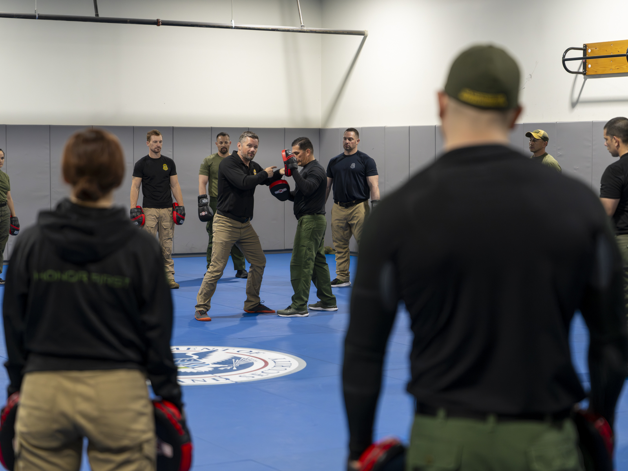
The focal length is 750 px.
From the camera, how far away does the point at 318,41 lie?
17.2 meters

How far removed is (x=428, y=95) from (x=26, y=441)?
13169 mm

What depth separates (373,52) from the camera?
16.0 metres

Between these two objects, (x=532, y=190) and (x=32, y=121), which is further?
(x=32, y=121)

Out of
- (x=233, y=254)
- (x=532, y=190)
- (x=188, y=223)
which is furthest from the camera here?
(x=188, y=223)

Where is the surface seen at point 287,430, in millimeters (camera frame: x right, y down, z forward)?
(-170, 1273, 4891)

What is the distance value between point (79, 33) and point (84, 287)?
13.5 m

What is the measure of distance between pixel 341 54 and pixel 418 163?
339 cm

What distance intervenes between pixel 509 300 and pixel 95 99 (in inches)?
566

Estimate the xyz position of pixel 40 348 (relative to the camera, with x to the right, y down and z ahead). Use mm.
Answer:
(-906, 374, 2486)

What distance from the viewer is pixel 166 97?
51.4ft

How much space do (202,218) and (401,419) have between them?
6.08m

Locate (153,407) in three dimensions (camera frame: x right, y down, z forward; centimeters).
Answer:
(-55, 59, 255)

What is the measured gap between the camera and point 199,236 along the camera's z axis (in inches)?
638

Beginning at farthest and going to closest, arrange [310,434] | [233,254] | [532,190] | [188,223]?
[188,223] > [233,254] > [310,434] > [532,190]

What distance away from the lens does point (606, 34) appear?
11479 millimetres

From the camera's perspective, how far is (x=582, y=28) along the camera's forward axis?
11877mm

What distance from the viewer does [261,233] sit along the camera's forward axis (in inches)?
657

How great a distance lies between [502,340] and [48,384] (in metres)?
1.50

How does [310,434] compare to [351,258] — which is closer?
[310,434]

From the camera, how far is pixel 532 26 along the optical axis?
501 inches

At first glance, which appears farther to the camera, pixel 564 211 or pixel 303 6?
pixel 303 6

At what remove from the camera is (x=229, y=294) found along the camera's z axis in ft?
36.0
